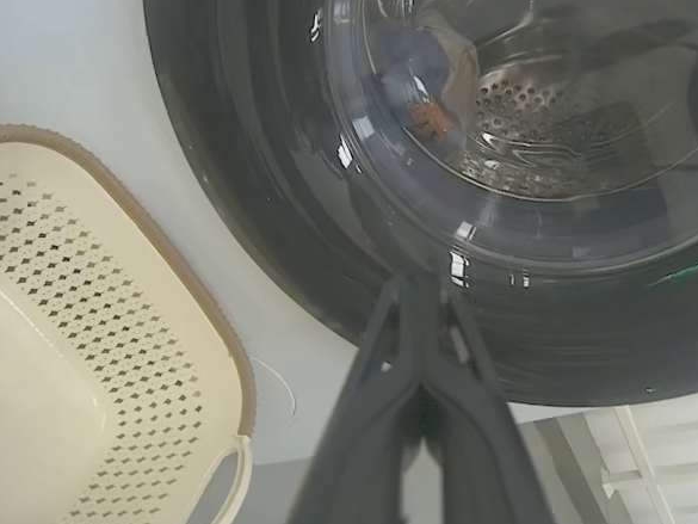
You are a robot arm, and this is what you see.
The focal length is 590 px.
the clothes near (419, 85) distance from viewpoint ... 15 inches
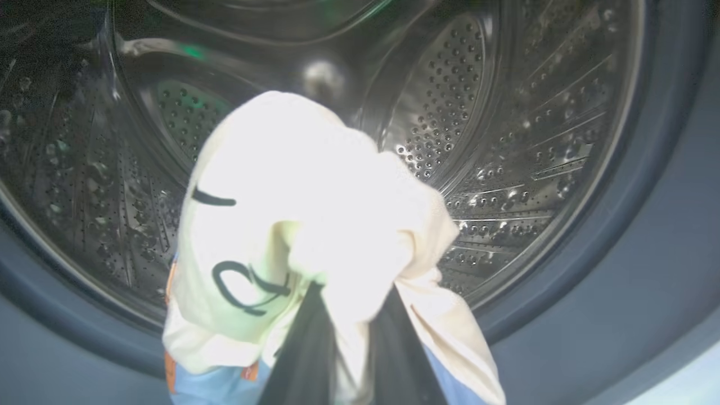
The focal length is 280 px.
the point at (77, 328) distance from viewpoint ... 6 inches
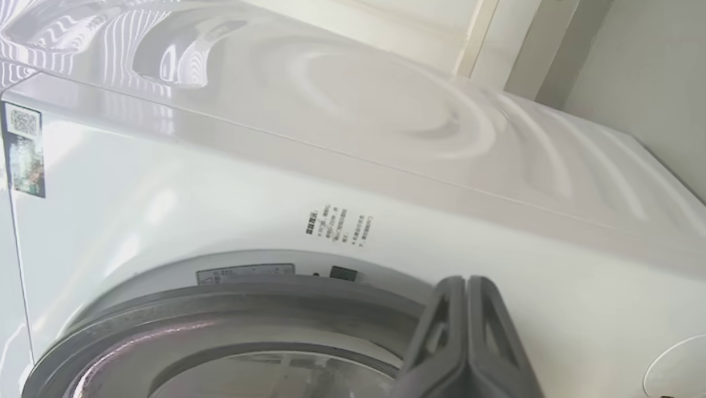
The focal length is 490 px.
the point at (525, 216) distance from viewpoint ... 16 inches
